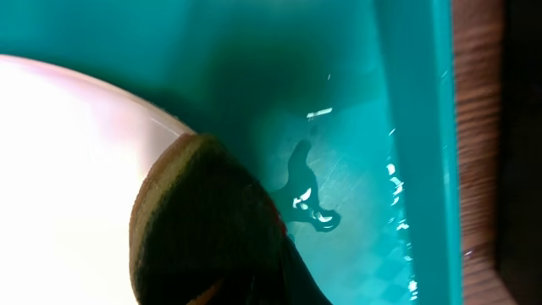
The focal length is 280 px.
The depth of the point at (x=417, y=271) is 13.7 cm.
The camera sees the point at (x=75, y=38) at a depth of 9.5 cm.
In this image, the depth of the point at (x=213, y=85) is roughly 10.1 cm.
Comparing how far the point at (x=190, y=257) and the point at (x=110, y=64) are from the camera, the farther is the point at (x=110, y=64).
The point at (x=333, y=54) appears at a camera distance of 9.8 cm.
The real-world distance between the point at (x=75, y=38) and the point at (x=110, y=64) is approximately 1.4 cm.
